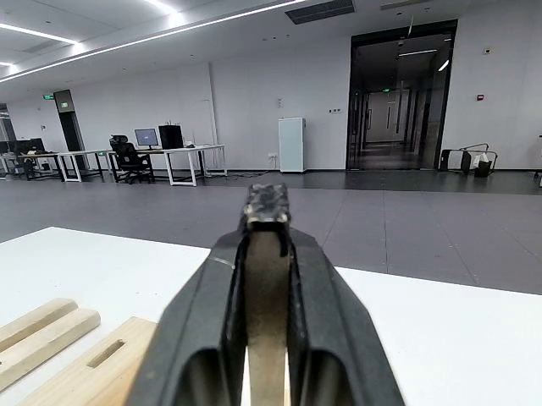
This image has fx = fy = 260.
Looking at this photo, what's the depth of point (414, 288)? Report lengths in millimeters. Use a full sentence.
The picture puts point (414, 288) at a depth of 358 mm.

Looking at this photo, what's the depth of point (480, 383)? Report lengths in millimeters. Use a full sentence.
The picture puts point (480, 383) at a depth of 223 mm.

Looking at this photo, what's the depth of point (277, 222)? Report lengths in millimeters. Use a full sentence.
The picture puts point (277, 222) at a depth of 70 mm.

